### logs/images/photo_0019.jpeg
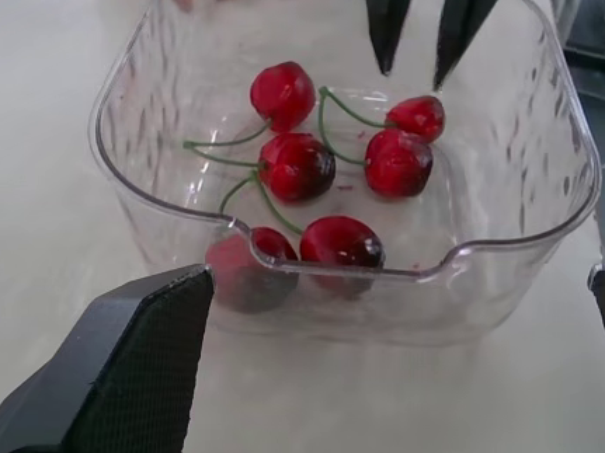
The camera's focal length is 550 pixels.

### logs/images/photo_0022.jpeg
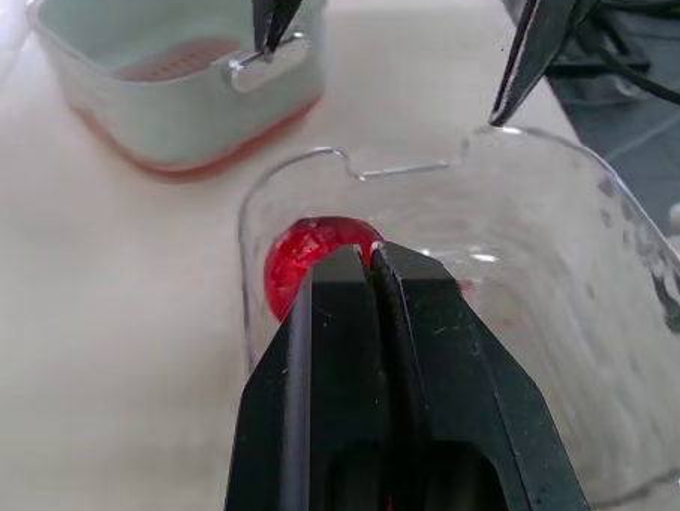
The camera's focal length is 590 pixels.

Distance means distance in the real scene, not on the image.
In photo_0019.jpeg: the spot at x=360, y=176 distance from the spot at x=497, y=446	12.7 centimeters
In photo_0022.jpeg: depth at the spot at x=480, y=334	6.9 centimeters
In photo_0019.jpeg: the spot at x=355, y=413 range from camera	18.1 centimeters
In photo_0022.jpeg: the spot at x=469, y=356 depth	6.6 centimeters
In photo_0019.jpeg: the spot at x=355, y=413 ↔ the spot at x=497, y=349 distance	5.9 centimeters
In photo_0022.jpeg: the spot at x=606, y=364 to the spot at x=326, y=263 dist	21.7 centimeters
